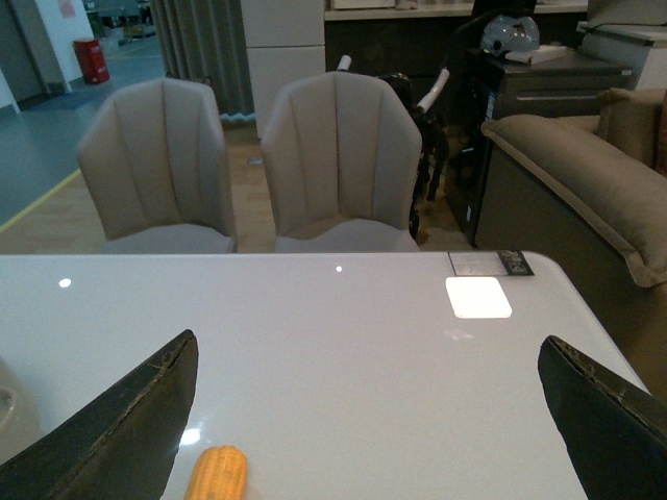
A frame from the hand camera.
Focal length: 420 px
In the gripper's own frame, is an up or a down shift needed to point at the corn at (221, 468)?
Move the gripper down.
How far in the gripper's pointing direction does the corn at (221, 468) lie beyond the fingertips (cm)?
The corn at (221, 468): 15.2 cm.
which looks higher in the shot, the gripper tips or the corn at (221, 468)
The gripper tips are higher in the shot.
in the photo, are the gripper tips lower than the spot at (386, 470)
No.
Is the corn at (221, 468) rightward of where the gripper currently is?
No
